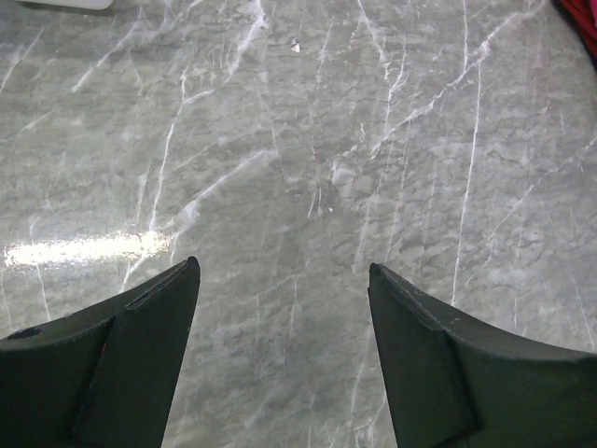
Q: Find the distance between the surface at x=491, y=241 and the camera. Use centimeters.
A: 37.4 centimeters
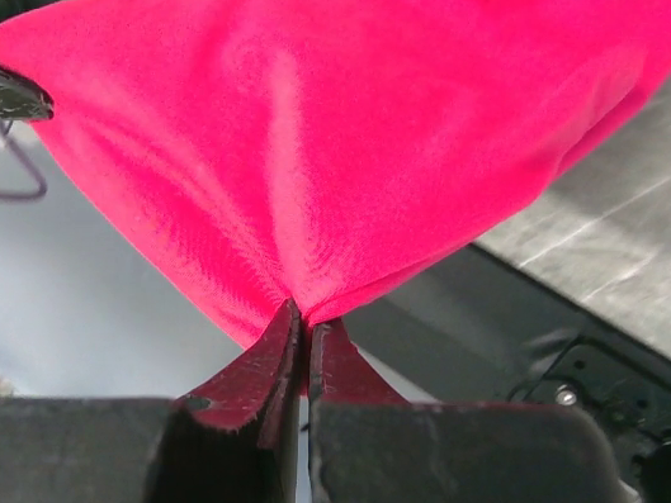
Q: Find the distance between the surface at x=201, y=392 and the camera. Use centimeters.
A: 8.1 centimeters
